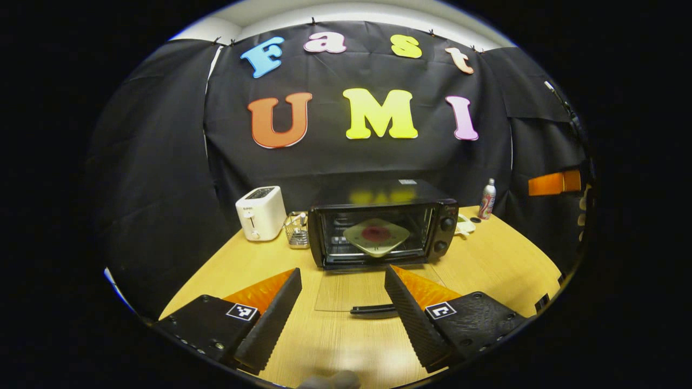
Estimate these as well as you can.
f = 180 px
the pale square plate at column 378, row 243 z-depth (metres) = 0.384
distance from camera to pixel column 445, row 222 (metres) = 0.315
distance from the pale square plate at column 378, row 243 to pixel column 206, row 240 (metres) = 0.755
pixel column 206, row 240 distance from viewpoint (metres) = 0.586
